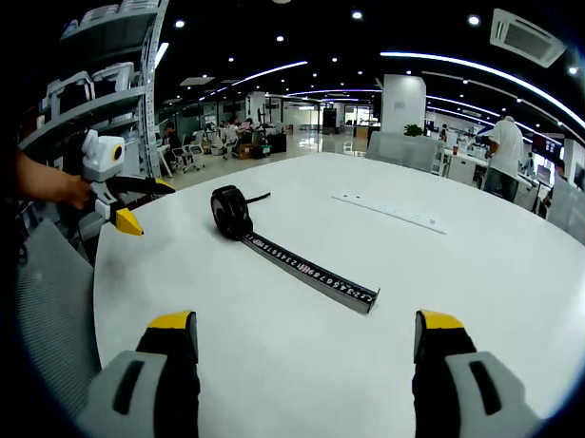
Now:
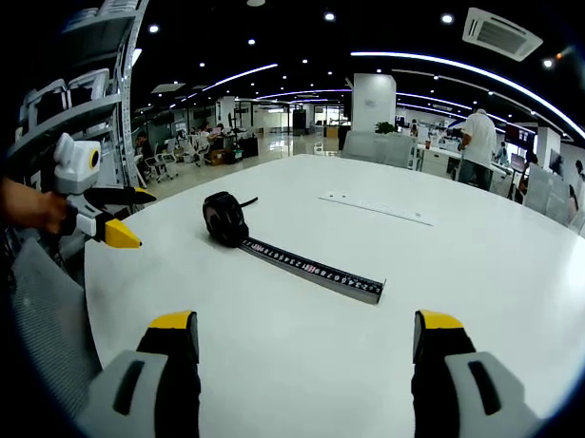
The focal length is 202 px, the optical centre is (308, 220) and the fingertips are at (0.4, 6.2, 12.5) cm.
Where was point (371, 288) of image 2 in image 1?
[363, 296]
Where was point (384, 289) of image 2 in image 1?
[377, 298]
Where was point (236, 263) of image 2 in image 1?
[236, 257]
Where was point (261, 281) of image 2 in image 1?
[255, 277]
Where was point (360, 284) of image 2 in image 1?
[353, 291]
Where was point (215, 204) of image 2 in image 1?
[221, 197]
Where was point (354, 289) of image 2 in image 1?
[345, 295]
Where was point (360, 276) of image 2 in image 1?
[353, 283]
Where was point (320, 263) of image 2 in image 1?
[315, 264]
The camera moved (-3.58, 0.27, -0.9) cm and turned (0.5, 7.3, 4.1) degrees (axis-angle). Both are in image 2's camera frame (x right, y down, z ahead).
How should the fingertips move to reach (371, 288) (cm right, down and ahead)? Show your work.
Match in image 1: (363, 296)
Lens distortion: small
Without the rotation = (363, 296) rotated by (-0.5, -7.3, -4.1) degrees = (341, 293)
Shift in x = 341 - 371 = -30 px
Pixels from centre = 341 - 308 = 33 px
Depth = (focal length * move right - pixels from centre * move ahead) / shift = (202 * (-3.58) - 33 * (-0.9)) / (-30) = (-723.16 - (-29.7)) / (-30) = -693.46 / (-30) = 23.1 cm
Right of the camera ~ 7.8 cm
Down from the camera ~ 8.4 cm
Offset = (right, down, depth) - fingertips = (7.8, 8.4, 23.1) - (0.4, 6.2, 12.5) = (7.4, 2.2, 10.6) cm
Would closing now pinch that exact spot? no
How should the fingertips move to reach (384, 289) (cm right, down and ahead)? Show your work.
Match in image 1: (377, 298)
Lens distortion: small
Without the rotation = (377, 298) rotated by (-0.5, -7.3, -4.1) degrees = (355, 293)
Shift in x = 355 - 384 = -29 px
Pixels from centre = 355 - 308 = 47 px
Depth = (focal length * move right - pixels from centre * move ahead) / shift = (202 * (-3.58) - 47 * (-0.9)) / (-29) = (-723.16 - (-42.3)) / (-29) = -680.86 / (-29) = 23.5 cm
Right of the camera ~ 9.7 cm
Down from the camera ~ 8.8 cm
Offset = (right, down, depth) - fingertips = (9.7, 8.8, 23.5) - (0.4, 6.2, 12.5) = (9.3, 2.6, 11.0) cm
Would closing now pinch that exact spot? no
